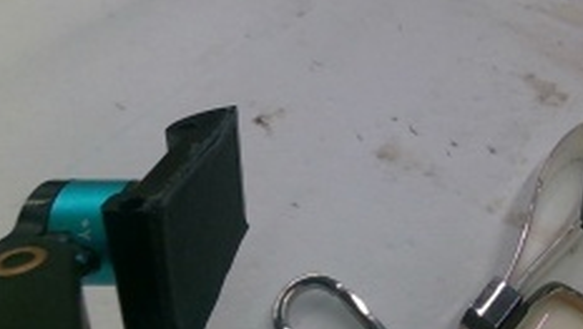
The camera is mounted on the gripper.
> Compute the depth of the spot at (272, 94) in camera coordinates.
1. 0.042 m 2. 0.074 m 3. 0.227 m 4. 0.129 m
3. 0.227 m
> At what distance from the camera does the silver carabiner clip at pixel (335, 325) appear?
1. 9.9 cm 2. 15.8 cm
2. 15.8 cm
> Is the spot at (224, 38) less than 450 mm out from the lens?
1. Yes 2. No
1. Yes
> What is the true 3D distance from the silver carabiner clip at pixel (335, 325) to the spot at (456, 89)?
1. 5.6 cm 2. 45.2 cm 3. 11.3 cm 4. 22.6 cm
3. 11.3 cm
